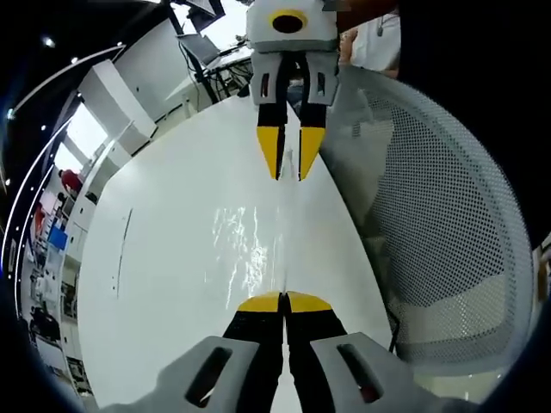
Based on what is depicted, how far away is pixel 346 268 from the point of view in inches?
8.43

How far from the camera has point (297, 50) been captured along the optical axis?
12.1 cm

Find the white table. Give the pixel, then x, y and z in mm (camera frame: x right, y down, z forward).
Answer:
[163,258], at (-240, 107, 308)

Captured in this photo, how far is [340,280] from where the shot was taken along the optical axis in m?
0.209

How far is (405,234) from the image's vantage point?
19.2cm

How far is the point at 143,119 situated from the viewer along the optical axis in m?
2.710

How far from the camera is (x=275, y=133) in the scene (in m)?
0.148

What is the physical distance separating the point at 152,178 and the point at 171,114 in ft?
13.589

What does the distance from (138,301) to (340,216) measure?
44.4 cm

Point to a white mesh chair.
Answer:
(447,240)

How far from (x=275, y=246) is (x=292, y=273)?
0.156 ft

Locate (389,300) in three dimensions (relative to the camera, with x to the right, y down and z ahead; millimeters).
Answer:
(150, 129, 192)

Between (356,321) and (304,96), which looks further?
(356,321)

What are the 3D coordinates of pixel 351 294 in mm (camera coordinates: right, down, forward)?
(88, 109, 194)

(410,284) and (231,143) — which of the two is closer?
(410,284)

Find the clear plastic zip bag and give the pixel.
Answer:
[250, 246]

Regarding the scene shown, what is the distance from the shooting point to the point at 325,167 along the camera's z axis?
309mm

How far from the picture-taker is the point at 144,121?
2744 mm

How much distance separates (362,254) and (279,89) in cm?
21.5

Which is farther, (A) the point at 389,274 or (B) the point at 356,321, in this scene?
(A) the point at 389,274
